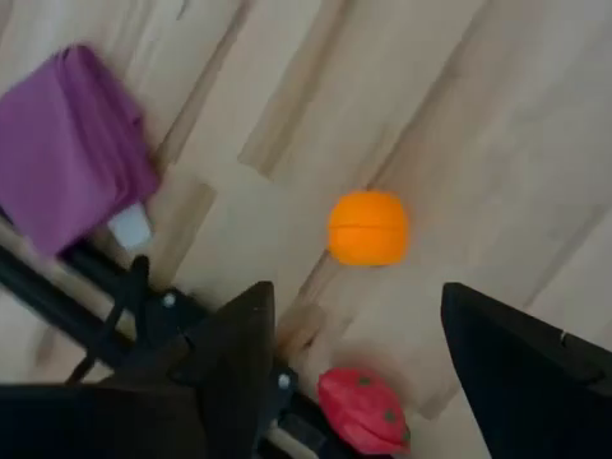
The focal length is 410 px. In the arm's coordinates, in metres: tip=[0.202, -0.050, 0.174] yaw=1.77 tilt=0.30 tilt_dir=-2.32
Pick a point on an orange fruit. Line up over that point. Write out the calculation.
Orange fruit: pixel (366, 228)
Going straight down, the gripper lands at: (382, 241)
Offset right in the picture ≈ -0.010 m
Offset up in the picture ≈ 0.008 m
Picture right, in the arm's axes = (cos(yaw), sin(yaw)) = (cos(1.77), sin(1.77)) = (-0.198, 0.980)
Picture up, in the arm's axes = (-sin(yaw), cos(yaw)) = (-0.980, -0.198)
Move = offset right * picture right + offset up * picture up = -0.010 * (-0.198, 0.980) + 0.008 * (-0.980, -0.198) = (-0.006, -0.011) m
Goal = tip + move = (0.202, -0.050) + (-0.006, -0.011) = (0.196, -0.061) m
Length of the move = sqrt((-0.006)^2 + (-0.011)^2) = 0.013 m
Already lined up (within 0.02 m)? 0.013 < 0.02, so yes
